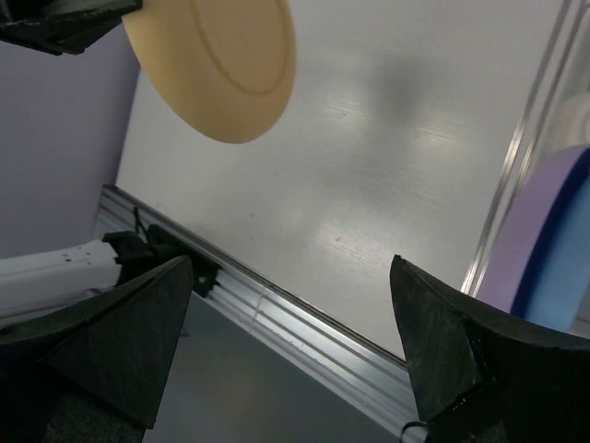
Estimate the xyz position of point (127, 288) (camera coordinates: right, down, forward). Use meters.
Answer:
(-0.051, 0.020, 0.106)

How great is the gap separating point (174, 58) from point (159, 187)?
0.520 meters

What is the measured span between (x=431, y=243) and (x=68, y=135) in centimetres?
73.2

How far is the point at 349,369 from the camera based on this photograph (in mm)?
520

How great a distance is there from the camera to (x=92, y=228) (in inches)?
33.95

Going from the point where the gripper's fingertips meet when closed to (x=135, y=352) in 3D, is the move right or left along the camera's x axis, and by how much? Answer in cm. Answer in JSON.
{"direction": "left", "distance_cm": 4.1}

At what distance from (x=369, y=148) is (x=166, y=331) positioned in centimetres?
42.2

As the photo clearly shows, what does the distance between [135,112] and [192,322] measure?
1.495 feet

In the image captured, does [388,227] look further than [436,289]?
Yes

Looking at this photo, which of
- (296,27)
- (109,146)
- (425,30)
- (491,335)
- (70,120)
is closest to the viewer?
(491,335)

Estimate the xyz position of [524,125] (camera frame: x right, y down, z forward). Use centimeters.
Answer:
(24.8, -10.5, 40.2)

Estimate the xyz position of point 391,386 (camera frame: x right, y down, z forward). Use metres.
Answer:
(0.120, 0.226, 0.489)

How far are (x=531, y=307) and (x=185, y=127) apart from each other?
62.8 cm

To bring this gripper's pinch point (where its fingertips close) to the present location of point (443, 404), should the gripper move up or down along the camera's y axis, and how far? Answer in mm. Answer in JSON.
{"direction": "down", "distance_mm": 29}

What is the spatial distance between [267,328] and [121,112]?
58.6 cm

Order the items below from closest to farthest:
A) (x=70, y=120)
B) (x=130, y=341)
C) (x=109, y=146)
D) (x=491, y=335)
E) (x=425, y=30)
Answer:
(x=491, y=335) → (x=130, y=341) → (x=425, y=30) → (x=70, y=120) → (x=109, y=146)

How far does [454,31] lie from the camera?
438mm

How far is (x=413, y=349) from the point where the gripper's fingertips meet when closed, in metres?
0.058

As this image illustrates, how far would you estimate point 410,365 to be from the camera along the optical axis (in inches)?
4.71

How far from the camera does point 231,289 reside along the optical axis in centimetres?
63.3

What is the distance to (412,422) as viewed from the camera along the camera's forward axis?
474 mm

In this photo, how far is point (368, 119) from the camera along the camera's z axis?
497 mm

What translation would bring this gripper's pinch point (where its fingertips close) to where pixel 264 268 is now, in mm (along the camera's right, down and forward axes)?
(-58, 61, 448)

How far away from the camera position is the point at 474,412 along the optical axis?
76 mm

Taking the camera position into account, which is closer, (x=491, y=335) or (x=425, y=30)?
(x=491, y=335)

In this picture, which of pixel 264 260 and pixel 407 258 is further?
pixel 264 260

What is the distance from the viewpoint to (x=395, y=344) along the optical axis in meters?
0.487
